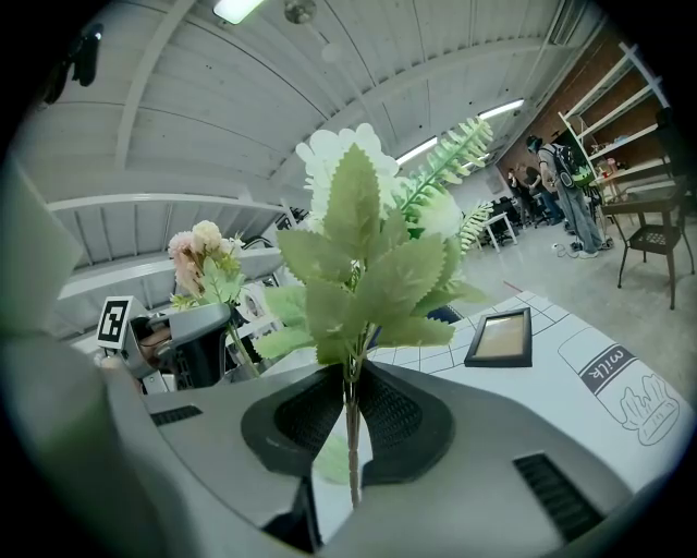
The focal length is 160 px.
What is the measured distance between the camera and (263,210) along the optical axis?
1.241 m

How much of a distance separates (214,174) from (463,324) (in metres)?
2.590

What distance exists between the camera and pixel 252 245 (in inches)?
49.88

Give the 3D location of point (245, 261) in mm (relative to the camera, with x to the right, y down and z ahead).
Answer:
(-693, -121, 965)

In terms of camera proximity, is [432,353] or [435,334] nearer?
[435,334]

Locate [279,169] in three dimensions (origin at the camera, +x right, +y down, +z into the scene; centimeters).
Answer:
(-103.7, -158.3, 199.8)

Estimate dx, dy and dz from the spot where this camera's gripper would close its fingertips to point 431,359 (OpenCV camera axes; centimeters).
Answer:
(17.9, 11.8, 20.7)

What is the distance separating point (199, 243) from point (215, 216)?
3.855 feet

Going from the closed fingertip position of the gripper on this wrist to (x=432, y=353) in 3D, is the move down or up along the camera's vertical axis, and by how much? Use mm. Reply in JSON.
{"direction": "down", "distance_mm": 113}

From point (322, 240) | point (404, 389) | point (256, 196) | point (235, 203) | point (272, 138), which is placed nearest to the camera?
point (404, 389)

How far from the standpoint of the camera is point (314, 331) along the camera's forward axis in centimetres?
8.6

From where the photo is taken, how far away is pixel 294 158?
186.8 cm

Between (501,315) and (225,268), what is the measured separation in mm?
524

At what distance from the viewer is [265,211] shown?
1269 millimetres

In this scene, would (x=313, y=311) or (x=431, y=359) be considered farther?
(x=431, y=359)

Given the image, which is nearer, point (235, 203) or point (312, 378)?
point (312, 378)

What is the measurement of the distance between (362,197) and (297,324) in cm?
8.4

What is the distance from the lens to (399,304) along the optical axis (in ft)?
0.278

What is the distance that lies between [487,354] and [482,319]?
112mm

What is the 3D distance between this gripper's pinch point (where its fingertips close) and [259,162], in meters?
2.536

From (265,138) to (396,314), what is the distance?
2.344m

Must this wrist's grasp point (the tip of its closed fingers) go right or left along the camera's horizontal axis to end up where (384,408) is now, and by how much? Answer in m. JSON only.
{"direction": "right", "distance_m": 0.024}

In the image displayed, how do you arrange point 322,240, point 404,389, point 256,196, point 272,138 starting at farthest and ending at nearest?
point 256,196 → point 272,138 → point 322,240 → point 404,389

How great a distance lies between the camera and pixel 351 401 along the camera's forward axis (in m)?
0.096

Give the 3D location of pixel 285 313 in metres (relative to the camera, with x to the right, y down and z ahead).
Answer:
(-0.042, 0.022, 0.100)

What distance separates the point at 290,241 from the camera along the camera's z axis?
0.085 metres

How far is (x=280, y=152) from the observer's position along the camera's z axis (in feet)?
5.657
